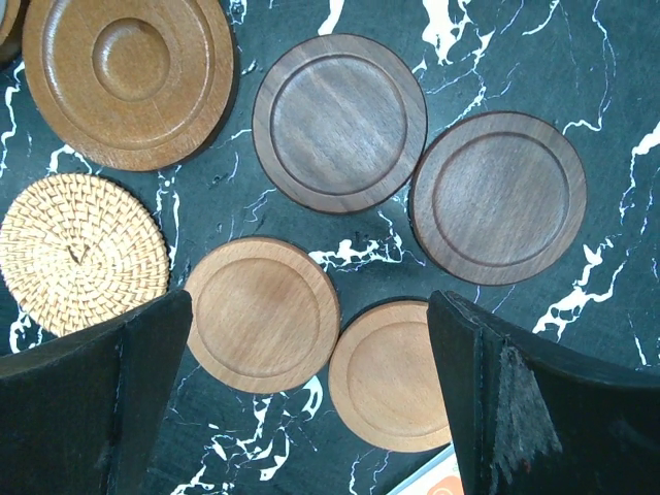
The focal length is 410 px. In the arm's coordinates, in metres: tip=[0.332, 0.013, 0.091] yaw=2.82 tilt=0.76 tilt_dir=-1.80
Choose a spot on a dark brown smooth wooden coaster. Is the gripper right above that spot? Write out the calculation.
Dark brown smooth wooden coaster: pixel (498, 193)
Going straight down, the gripper lands at: (323, 266)
Offset right in the picture: about 0.090 m
Offset up in the picture: about 0.040 m
Picture right, in the arm's axes = (cos(yaw), sin(yaw)) = (cos(2.82), sin(2.82)) = (-0.949, 0.316)
Picture up, in the arm's axes = (-sin(yaw), cos(yaw)) = (-0.316, -0.949)
Move = offset right * picture right + offset up * picture up = 0.090 * (-0.949, 0.316) + 0.040 * (-0.316, -0.949) = (-0.098, -0.010) m
Goal = tip + move = (0.332, 0.013) + (-0.098, -0.010) = (0.234, 0.003) m
Length of the move = sqrt((-0.098)^2 + (-0.010)^2) = 0.099 m
Lined up (within 0.02 m)? 0.099 >= 0.02, so no
